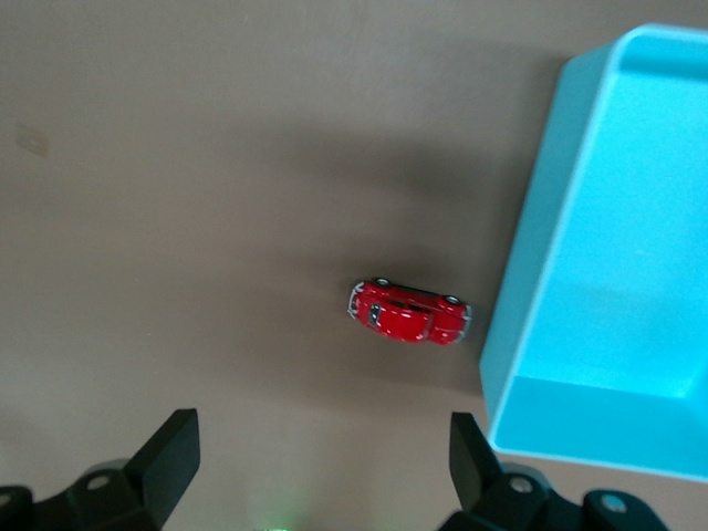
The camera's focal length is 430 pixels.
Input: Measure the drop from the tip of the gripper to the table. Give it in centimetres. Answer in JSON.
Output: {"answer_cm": 25.3}
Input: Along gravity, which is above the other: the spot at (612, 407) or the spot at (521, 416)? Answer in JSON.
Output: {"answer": "spot at (521, 416)"}
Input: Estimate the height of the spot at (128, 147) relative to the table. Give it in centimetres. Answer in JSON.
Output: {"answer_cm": 0.0}
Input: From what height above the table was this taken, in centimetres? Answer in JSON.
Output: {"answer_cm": 37.9}
